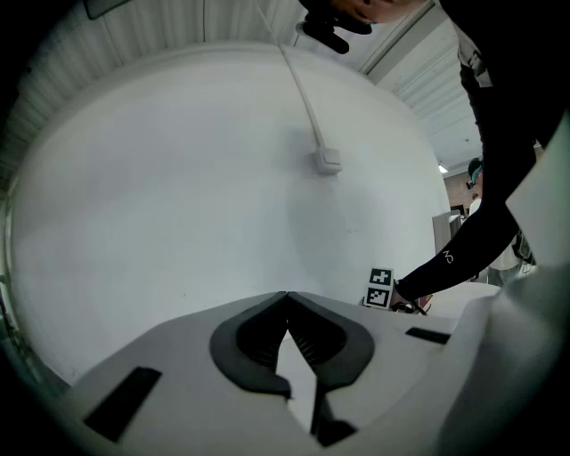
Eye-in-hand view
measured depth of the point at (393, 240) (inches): 21.4
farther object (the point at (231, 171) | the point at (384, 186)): point at (384, 186)
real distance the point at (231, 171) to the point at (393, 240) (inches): 28.8
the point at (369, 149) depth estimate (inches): 21.8
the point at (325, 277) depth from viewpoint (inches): 16.5
